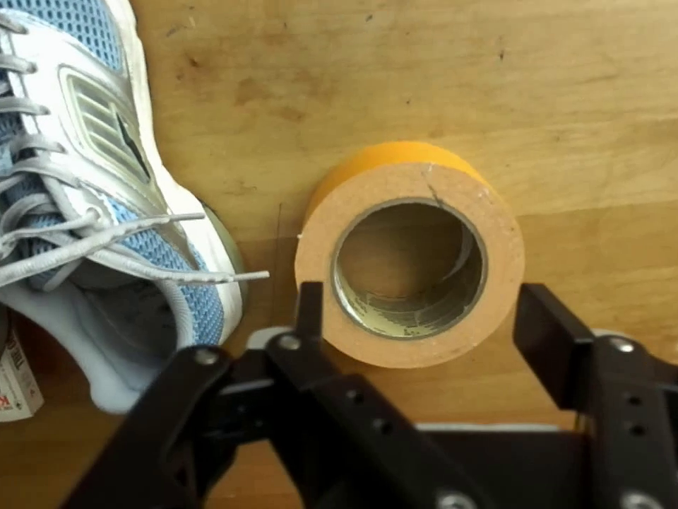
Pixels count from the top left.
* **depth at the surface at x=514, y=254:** 26.7 centimetres
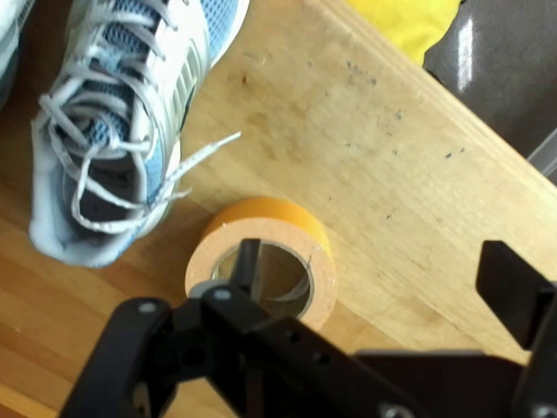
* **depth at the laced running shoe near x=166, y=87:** 24.5 centimetres
